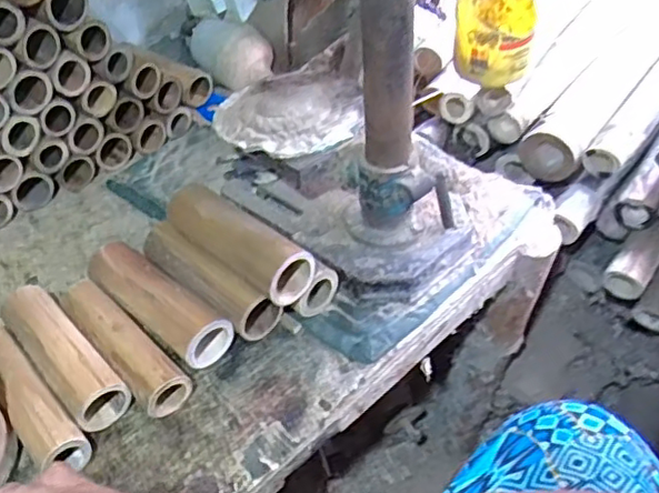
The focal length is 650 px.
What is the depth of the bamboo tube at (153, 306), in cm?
68.9
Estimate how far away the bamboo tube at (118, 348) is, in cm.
66.2
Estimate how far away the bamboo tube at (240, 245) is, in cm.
68.3
